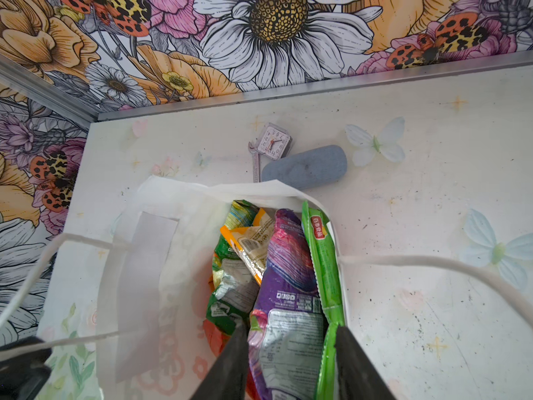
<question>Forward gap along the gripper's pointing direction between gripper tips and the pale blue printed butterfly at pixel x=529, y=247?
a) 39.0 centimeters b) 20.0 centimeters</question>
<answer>b</answer>
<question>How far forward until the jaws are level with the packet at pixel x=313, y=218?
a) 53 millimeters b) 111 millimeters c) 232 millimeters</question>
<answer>b</answer>
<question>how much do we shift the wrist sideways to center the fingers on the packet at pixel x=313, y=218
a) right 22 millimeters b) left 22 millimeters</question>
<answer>a</answer>
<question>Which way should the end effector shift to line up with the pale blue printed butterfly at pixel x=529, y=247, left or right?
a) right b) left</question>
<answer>a</answer>
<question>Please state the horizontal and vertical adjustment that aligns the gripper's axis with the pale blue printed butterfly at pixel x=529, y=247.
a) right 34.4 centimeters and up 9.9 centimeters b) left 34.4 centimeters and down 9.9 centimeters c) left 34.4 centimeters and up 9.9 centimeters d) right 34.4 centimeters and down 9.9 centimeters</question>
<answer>d</answer>
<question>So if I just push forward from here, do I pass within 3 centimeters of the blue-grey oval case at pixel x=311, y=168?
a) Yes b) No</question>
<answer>b</answer>
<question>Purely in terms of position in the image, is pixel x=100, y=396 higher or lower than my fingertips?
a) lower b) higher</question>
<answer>a</answer>
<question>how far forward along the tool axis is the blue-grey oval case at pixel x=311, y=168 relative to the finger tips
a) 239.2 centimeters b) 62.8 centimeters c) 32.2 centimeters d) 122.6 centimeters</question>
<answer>c</answer>
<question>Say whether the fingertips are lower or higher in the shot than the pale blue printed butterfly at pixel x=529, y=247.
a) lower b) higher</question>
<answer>a</answer>
